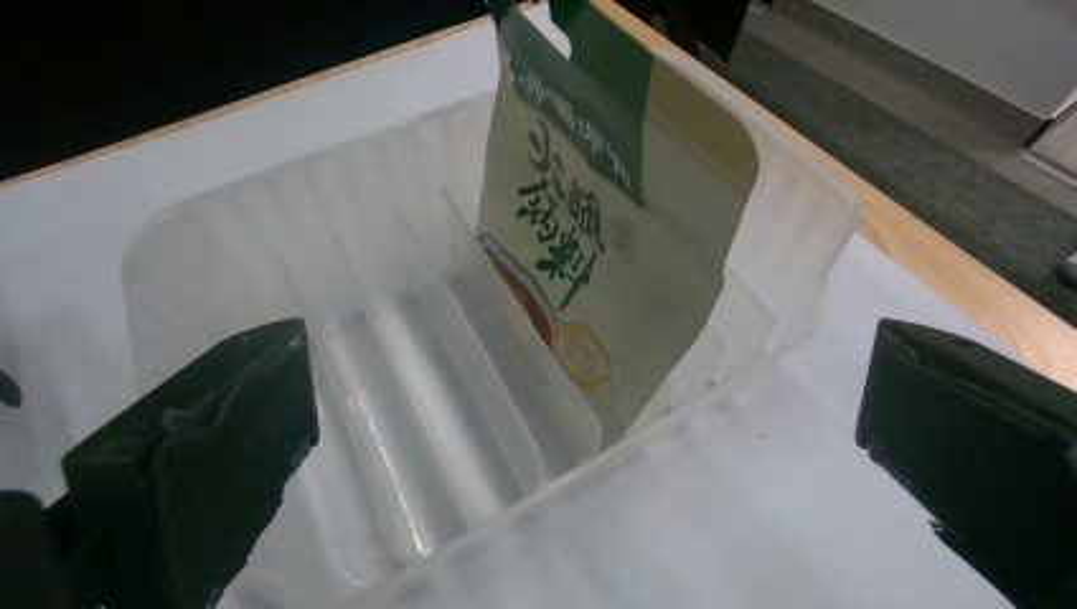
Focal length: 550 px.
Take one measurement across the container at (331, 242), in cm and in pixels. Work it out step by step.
Real size ≈ 15.3 cm
Edges: (425, 118), (578, 483)
Apparent size = √((578 − 425)² + (483 − 118)²) = 396 px
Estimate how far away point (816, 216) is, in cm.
21.3
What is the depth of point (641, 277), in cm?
15.9
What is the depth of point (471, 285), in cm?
28.2
